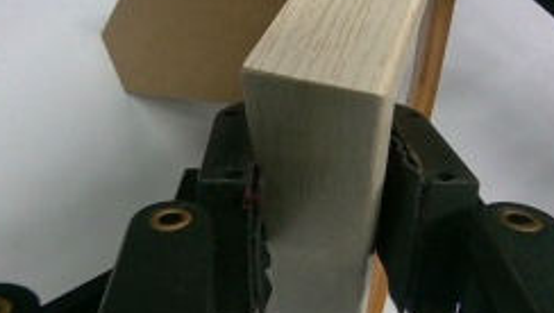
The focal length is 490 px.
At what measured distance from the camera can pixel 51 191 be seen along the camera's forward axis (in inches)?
9.26

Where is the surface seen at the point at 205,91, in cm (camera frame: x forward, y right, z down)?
(25.9, -3.8, -3.4)

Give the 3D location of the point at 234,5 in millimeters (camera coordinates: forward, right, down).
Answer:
(250, -22, -78)

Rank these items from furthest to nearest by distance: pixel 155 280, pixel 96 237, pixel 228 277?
pixel 96 237
pixel 228 277
pixel 155 280

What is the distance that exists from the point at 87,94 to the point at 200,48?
0.229 feet

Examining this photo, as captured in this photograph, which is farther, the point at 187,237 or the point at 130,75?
the point at 130,75

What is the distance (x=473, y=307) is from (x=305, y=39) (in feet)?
0.158

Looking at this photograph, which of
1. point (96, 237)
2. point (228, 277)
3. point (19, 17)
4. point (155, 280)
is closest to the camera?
point (155, 280)

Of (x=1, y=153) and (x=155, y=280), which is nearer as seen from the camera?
(x=155, y=280)

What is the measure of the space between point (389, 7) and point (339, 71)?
0.064ft

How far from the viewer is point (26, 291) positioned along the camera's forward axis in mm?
63

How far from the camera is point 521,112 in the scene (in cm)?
39.0

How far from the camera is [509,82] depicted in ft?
1.344

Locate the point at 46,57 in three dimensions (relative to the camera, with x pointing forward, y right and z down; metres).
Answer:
(0.275, -0.131, -0.056)

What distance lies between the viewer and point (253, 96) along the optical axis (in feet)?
0.252

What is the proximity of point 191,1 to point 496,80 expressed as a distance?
270 mm

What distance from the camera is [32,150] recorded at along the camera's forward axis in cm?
24.3

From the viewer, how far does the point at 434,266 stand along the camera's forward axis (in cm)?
8.1

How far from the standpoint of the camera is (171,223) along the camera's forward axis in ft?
0.245

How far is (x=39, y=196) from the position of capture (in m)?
0.233

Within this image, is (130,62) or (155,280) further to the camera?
(130,62)

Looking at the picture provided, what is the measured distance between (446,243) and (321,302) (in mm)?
33
